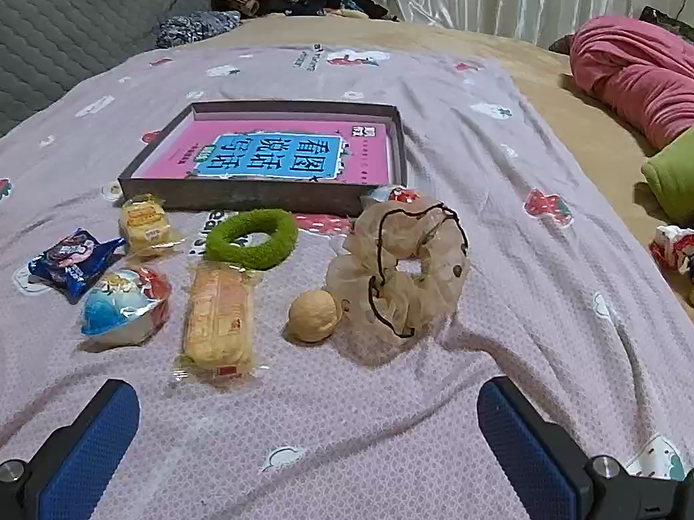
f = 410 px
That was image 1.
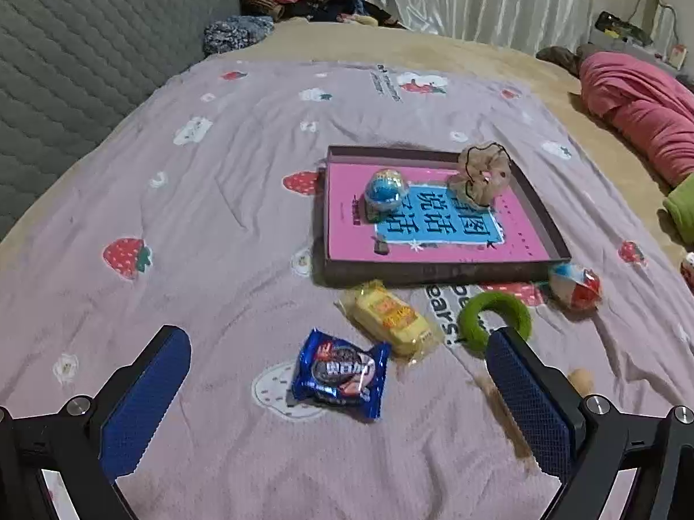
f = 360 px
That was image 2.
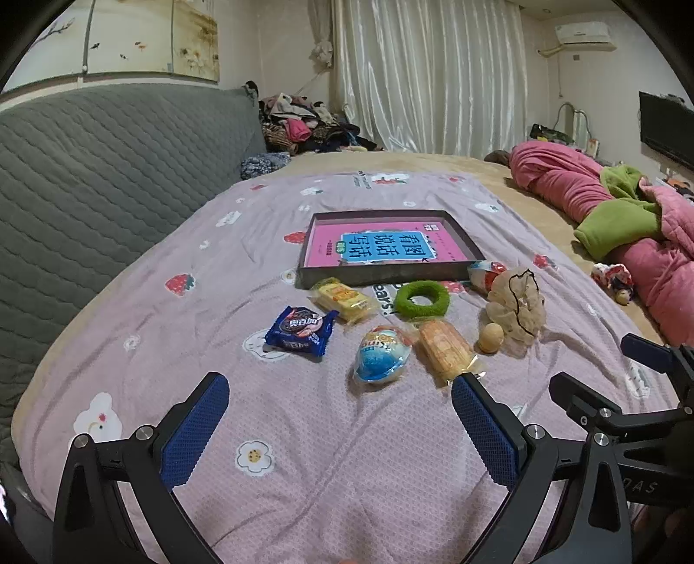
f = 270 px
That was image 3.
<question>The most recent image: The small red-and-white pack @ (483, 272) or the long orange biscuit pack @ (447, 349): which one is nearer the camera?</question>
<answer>The long orange biscuit pack</answer>
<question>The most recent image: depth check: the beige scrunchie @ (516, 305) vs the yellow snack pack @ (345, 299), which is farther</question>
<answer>The yellow snack pack</answer>
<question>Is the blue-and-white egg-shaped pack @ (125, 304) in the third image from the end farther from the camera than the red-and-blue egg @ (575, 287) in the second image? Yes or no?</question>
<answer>No</answer>
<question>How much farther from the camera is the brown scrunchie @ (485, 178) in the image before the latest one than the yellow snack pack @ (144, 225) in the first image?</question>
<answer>5.3 inches</answer>
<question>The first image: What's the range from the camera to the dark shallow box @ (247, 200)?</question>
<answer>15.8 inches</answer>
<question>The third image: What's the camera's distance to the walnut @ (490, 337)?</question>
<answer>10.4 inches</answer>
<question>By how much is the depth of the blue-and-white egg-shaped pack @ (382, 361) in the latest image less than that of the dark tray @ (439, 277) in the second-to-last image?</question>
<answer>5.5 inches</answer>
